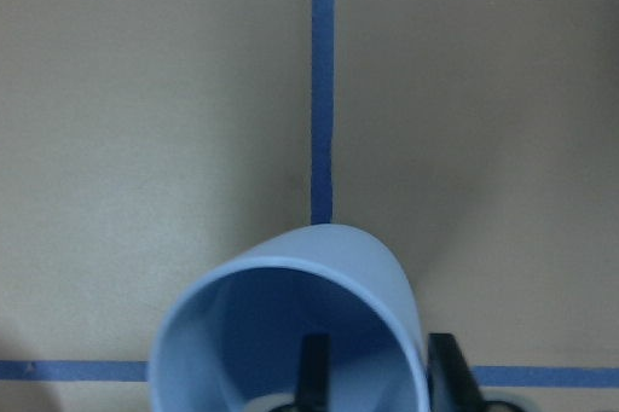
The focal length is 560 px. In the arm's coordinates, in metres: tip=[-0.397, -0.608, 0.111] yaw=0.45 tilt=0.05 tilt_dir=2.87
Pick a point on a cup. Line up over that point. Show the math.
Cup: pixel (225, 352)
Spot straight below the gripper: (368, 272)
Offset right in the image: about -0.052 m
Offset up in the image: about -0.011 m
Image right, in the arm's axes = (cos(yaw), sin(yaw)) = (cos(0.45), sin(0.45)) = (0.900, 0.435)
Image up, in the arm's axes = (-sin(yaw), cos(yaw)) = (-0.435, 0.900)
Move = offset right * image right + offset up * image up = -0.052 * (0.900, 0.435) + (-0.011) * (-0.435, 0.900) = (-0.042, -0.033) m
New position = tip + move = (-0.397, -0.608) + (-0.042, -0.033) = (-0.439, -0.641) m
Distance to move = sqrt((-0.042)^2 + (-0.033)^2) = 0.053 m
Lined up to begin with (within 0.02 m)? 0.053 >= 0.02, so no
